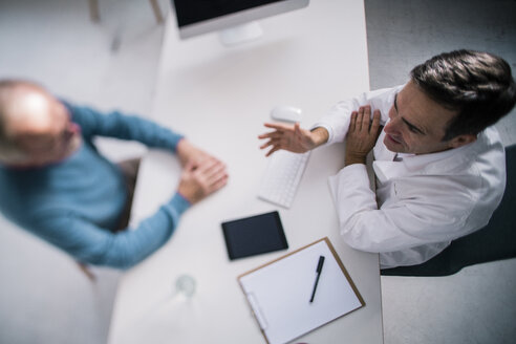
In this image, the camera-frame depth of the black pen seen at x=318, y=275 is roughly 128.8 cm.
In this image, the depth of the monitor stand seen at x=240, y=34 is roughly 161.8 cm.
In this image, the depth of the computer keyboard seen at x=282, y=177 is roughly 140.3 cm.
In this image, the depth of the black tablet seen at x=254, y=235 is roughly 134.6 cm.
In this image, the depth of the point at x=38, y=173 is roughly 113.8 cm.
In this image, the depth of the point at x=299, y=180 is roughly 139.8 cm.
